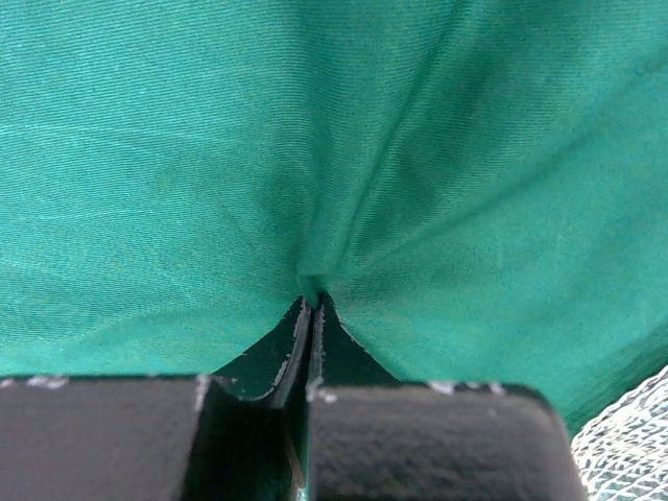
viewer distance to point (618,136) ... 10.8 centimeters
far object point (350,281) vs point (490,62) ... point (350,281)
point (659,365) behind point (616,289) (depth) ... 2.1 centimeters
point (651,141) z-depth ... 10.8 centimeters
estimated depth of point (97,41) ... 9.7 centimeters
